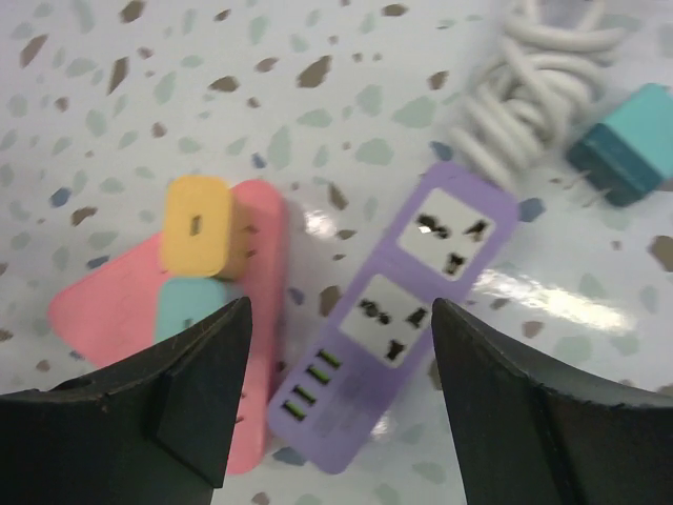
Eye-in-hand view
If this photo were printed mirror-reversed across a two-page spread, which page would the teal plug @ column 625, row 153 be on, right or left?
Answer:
Left.
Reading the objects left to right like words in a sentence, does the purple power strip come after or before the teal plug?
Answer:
Before.
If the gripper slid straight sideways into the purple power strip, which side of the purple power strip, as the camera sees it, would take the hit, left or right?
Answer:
Left.
